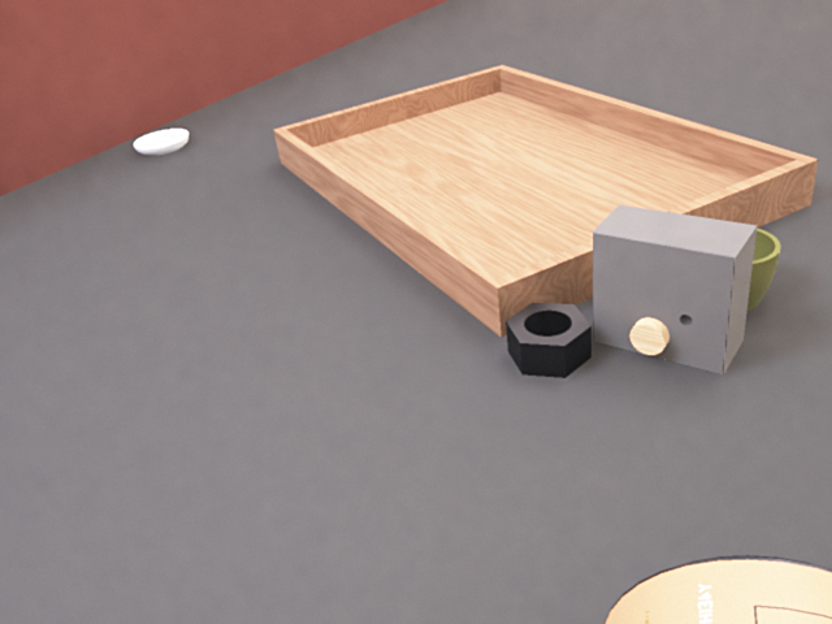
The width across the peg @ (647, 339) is 0.7 in.
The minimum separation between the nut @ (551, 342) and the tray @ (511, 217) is 0.3 in.
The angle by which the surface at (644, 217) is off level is 0 degrees.
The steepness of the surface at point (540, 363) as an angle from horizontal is 90 degrees.
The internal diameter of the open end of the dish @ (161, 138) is 2.0 in.
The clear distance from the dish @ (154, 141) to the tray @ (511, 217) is 5.2 in.
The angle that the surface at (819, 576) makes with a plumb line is 77 degrees.
